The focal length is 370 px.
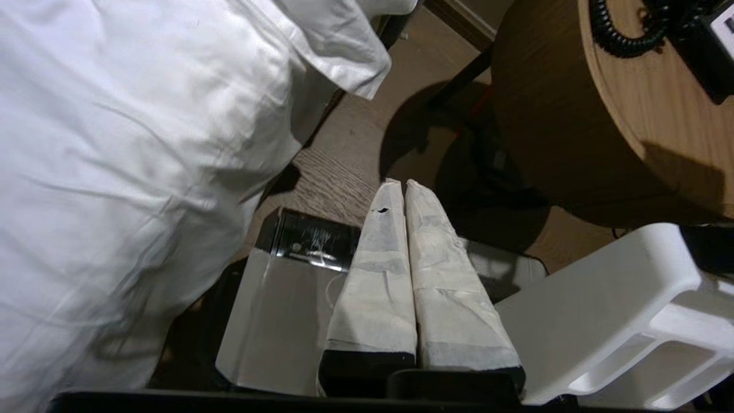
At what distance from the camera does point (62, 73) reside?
0.252m

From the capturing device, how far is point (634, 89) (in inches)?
14.63

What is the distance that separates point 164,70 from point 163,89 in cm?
1.5

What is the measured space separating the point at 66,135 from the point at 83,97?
0.094ft

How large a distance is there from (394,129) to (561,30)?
589 millimetres

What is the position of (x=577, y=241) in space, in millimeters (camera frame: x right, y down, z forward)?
(593, 88, 1067)

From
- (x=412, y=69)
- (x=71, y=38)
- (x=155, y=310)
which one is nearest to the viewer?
(x=71, y=38)

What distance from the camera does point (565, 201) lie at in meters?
0.495

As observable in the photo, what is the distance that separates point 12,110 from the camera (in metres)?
0.242

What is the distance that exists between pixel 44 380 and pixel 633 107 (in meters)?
0.560

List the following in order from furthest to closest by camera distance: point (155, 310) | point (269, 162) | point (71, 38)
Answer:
point (269, 162), point (155, 310), point (71, 38)

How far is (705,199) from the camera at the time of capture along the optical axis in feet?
1.276

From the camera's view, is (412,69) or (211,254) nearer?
(211,254)

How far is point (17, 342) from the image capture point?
9.92 inches

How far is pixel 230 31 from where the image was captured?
0.970 ft

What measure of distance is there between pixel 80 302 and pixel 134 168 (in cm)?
10.5

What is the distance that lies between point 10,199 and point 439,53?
3.054 ft

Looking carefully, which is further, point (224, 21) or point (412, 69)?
point (412, 69)

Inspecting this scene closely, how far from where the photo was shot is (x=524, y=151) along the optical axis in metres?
0.486

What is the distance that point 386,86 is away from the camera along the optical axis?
948 mm

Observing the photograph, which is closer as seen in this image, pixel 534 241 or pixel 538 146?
pixel 538 146

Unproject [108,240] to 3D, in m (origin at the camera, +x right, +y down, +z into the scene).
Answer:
(-0.189, 0.021, 0.268)

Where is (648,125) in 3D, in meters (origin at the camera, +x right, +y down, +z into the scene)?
(0.279, -0.085, 0.373)
